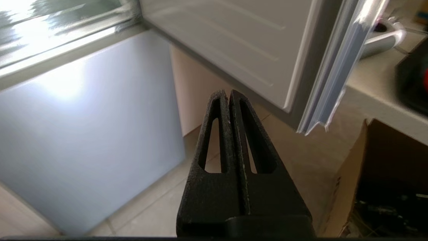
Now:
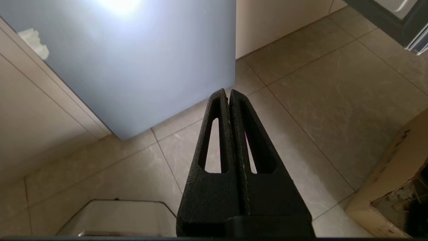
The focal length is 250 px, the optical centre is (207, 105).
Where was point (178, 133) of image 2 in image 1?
[136, 219]
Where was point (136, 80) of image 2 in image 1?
[87, 173]
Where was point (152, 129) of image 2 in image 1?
[107, 220]
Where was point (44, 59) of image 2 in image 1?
out of view
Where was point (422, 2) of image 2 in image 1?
[295, 103]
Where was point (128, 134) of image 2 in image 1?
[81, 229]
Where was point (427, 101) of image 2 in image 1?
[348, 148]
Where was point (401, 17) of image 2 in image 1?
[287, 112]
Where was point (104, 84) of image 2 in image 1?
[53, 183]
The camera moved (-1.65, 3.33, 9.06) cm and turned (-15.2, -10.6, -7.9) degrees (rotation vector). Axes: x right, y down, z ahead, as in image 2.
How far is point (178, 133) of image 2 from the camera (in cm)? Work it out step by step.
In image 1: (136, 219)
Lens distortion: small
With the camera's turn undone = (136, 219) rotated by (15.2, 10.6, 7.9) degrees = (178, 137)
Shift in y = 137 - 133 = 4 px, too small to triangulate
Estimated depth: about 116.1 cm
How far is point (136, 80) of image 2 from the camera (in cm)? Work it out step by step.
In image 1: (87, 173)
Lens distortion: small
With the camera's turn undone = (87, 173) rotated by (15.2, 10.6, 7.9) degrees = (139, 91)
Shift in y = 91 - 80 = 11 px
Pixels from centre = 91 - 105 = -14 px
Depth = (focal length * move down - pixels from centre * move ahead) / shift = (250 * 3.33 - (-14) * 9.06) / 11 = (832.5 - (-126.84)) / 11 = 959.34 / 11 = 87.2 cm
